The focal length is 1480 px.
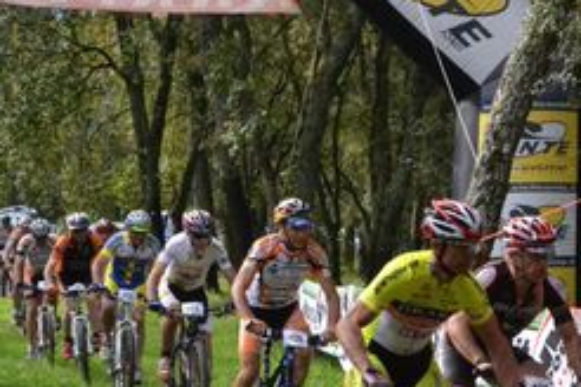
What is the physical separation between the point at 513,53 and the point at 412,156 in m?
16.6

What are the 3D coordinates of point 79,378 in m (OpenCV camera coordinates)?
(-2.54, 2.23, 17.69)

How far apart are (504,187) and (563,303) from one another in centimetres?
458

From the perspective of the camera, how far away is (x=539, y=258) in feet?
26.6

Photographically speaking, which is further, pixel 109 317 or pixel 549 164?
pixel 109 317

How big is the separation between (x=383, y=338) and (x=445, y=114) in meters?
21.2

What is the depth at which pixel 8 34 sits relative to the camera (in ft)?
101

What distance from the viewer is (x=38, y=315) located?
2032cm

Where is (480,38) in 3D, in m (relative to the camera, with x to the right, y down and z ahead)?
(1.80, -1.46, 14.22)

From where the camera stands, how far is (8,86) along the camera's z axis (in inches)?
1207

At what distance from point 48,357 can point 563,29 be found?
9.04 metres

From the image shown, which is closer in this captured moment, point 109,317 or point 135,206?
point 109,317

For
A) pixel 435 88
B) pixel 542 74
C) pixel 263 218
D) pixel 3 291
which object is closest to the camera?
pixel 542 74

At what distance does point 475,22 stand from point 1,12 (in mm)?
18082

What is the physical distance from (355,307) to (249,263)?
11.3 feet

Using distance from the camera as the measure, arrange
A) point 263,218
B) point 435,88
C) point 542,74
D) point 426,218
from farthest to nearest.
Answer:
point 263,218 → point 435,88 → point 542,74 → point 426,218

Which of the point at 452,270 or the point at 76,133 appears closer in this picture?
the point at 452,270

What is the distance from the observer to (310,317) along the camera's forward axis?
2040 centimetres

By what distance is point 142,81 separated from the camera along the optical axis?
3478 cm

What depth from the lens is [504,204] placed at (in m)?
13.5

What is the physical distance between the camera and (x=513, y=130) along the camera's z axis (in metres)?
12.7

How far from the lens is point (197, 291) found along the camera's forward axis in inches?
496

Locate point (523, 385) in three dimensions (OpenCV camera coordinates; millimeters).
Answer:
(1146, 947, 7260)
